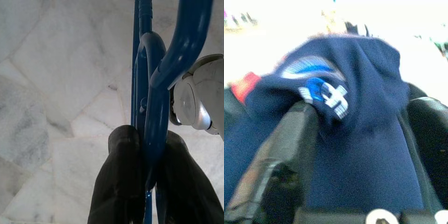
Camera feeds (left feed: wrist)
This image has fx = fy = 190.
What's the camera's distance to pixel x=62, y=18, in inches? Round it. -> 24 inches
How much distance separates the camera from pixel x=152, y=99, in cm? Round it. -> 7 centimeters
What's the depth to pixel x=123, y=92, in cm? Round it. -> 62 centimeters
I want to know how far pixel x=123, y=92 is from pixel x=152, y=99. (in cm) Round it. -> 56 centimeters
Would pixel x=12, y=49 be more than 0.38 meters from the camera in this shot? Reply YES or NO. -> YES
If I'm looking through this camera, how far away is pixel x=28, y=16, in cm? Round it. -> 63 centimeters
